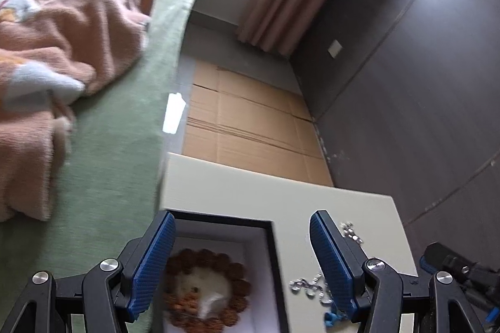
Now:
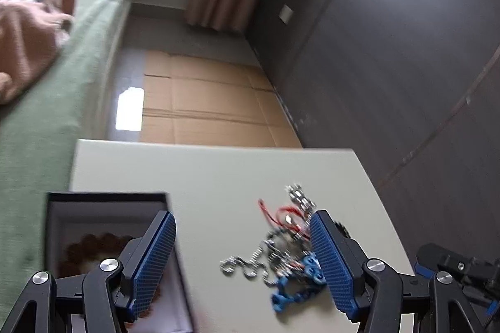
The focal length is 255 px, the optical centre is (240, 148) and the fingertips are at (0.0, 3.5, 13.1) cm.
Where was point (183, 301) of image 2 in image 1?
[273, 312]
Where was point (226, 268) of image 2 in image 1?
[294, 287]
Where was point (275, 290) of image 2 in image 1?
[328, 308]
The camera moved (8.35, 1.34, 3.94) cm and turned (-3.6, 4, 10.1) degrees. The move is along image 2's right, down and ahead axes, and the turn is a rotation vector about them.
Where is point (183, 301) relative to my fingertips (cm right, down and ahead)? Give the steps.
In image 1: (273, 312)
Lens distortion: too large to triangulate
Depth by eye: about 15.2 cm
Right of the camera: about -4.0 cm
Down from the camera: about 10.8 cm
From the fingertips = (right, down, depth) - fingertips = (-4.0, 10.8, 15.2) - (0.0, 3.5, 13.1) = (-4.0, 7.3, 2.1) cm
Is that point where the fingertips would close? no
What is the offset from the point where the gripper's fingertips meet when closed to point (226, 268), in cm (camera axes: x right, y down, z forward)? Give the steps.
In image 1: (294, 287)
Lens distortion: too large to triangulate
Depth by eye: about 23.2 cm
Right of the camera: about -1.4 cm
Down from the camera: about 11.9 cm
From the fingertips = (right, down, depth) - fingertips = (-1.4, 11.9, 23.2) - (0.0, 3.5, 13.1) = (-1.4, 8.4, 10.1) cm
Is that point where the fingertips would close? no
